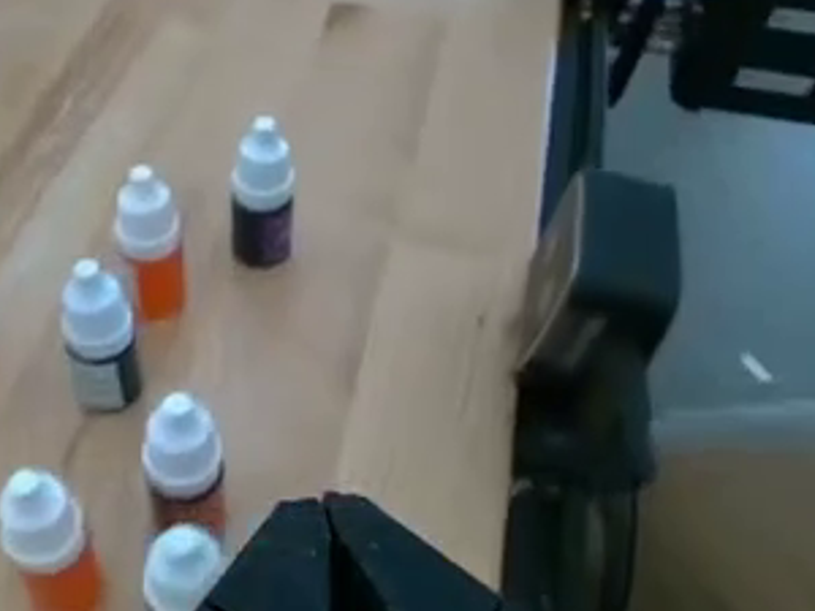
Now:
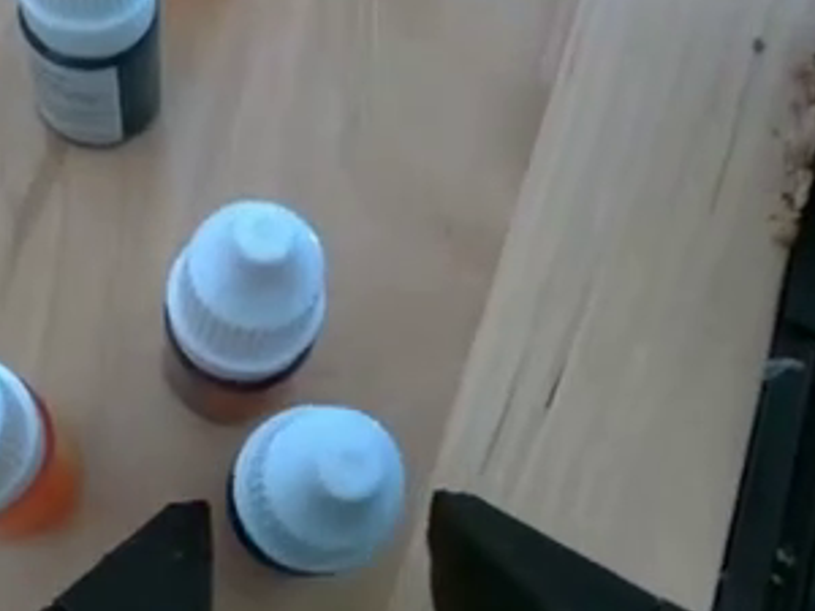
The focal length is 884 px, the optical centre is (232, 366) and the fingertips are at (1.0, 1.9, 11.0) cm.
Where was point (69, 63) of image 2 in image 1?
[91, 363]
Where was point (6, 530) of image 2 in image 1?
[65, 610]
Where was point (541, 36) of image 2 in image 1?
[353, 331]
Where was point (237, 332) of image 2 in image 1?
[175, 457]
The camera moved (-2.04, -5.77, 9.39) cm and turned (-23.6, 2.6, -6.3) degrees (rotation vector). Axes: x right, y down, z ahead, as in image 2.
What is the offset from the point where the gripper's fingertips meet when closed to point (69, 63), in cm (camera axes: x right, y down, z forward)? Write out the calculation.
In image 1: (91, 363)
Lens distortion: small
Without the rotation = (91, 363) rotated by (23.6, -2.6, 6.3) degrees = (56, -45)
Parallax in y = -45 - 63 = -108 px
Pixels from centre = -45 - 366 = -411 px
Depth = (focal length · move down - pixels from centre · move ahead) / parallax = (884 · (-5.77) - (-411) · 9.39) / (-108) = (-5100.68 - (-3859.29)) / (-108) = -1241.39 / (-108) = 11.5 cm
Right of the camera = (x - centre x) · depth / focal length = (69 - 232) · 11.5 / 884 = -2.1 cm
Down from the camera = (y - centre y) · depth / focal length = (63 - 366) · 11.5 / 884 = -3.9 cm
From the fingertips = (right, down, depth) - fingertips = (-2.1, -3.9, 11.5) - (1.0, 1.9, 11.0) = (-3.1, -5.8, 0.5) cm
Would the fingertips close on that exact spot? no
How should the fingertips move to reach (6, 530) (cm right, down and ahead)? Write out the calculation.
In image 1: (65, 610)
Lens distortion: small
Without the rotation = (65, 610) rotated by (23.6, -2.6, 6.3) degrees = (21, 219)
Parallax in y = 219 - 530 = -311 px
Pixels from centre = 219 - 366 = -147 px
Depth = (focal length · move down - pixels from centre · move ahead) / parallax = (884 · (-5.77) - (-147) · 9.39) / (-311) = (-5100.68 - (-1380.33)) / (-311) = -3720.35 / (-311) = 12.0 cm
Right of the camera = (x - centre x) · depth / focal length = (6 - 232) · 12.0 / 884 = -3.1 cm
Down from the camera = (y - centre y) · depth / focal length = (530 - 366) · 12.0 / 884 = 2.2 cm
From the fingertips = (right, down, depth) - fingertips = (-3.1, 2.2, 12.0) - (1.0, 1.9, 11.0) = (-4.1, 0.3, 1.0) cm
Would the fingertips close on that exact spot? maybe
